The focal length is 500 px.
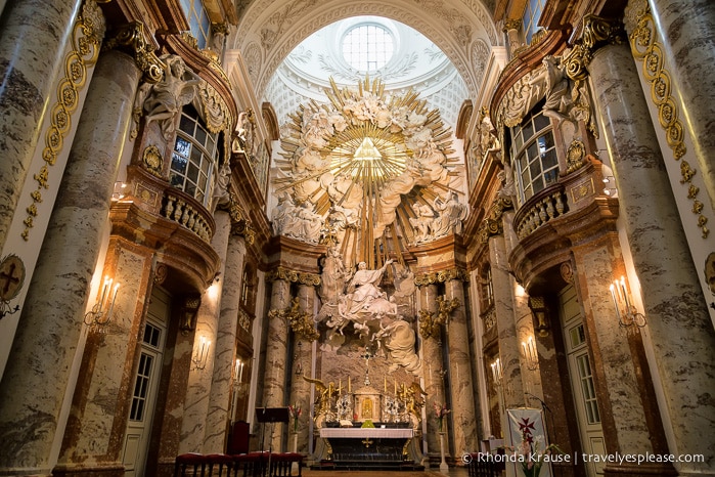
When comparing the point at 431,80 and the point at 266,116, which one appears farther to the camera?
the point at 431,80

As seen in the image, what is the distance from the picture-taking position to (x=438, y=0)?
15477 mm

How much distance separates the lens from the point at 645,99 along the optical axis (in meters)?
6.51

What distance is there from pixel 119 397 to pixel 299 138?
40.7 feet

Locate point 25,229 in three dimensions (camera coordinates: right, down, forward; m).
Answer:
(-3.59, -0.09, 5.39)

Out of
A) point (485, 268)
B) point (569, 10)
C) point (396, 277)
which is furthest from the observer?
point (396, 277)

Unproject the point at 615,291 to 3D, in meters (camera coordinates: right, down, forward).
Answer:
(3.65, 0.75, 7.07)

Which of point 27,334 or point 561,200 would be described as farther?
point 561,200

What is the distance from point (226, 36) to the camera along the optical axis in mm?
12719

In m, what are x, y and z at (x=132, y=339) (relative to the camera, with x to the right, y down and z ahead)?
(-3.40, 1.52, 7.55)

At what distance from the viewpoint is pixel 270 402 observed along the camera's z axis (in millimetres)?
13742

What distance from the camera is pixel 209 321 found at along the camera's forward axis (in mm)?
9969

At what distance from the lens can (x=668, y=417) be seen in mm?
6195

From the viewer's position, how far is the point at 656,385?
21.1 ft

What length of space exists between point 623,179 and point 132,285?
712 cm

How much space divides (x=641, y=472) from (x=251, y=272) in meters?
11.0

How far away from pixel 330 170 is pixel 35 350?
1330 cm

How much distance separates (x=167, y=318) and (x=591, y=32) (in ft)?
28.9

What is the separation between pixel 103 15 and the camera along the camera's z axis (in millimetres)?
7074

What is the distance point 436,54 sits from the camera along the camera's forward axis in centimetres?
1919

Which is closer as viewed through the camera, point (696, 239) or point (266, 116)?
point (696, 239)

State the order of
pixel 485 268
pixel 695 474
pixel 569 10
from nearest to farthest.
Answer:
pixel 695 474
pixel 569 10
pixel 485 268

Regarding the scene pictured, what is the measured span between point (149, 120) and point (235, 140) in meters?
3.48
